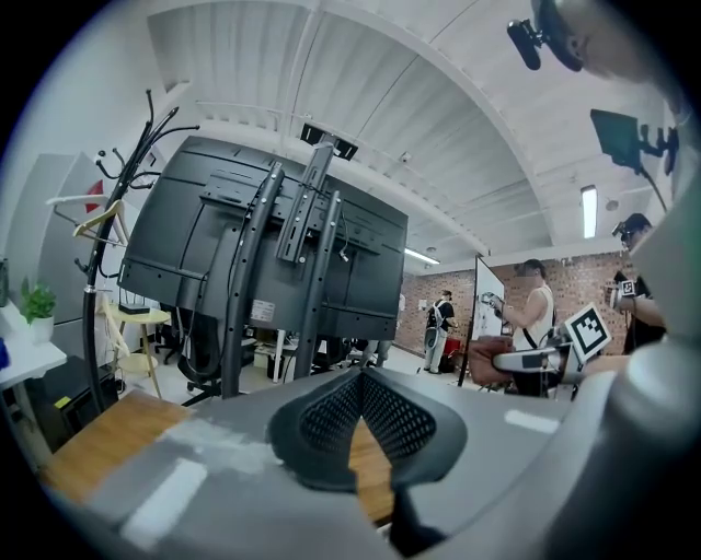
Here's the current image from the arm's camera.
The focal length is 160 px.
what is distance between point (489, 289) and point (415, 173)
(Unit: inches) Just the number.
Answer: 65.1
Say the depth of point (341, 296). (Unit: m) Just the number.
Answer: 0.638
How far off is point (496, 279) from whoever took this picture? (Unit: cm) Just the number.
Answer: 157.0
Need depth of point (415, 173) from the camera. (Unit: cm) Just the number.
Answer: 183.4
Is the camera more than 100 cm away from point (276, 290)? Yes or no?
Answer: no
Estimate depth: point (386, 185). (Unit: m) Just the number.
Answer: 2.011
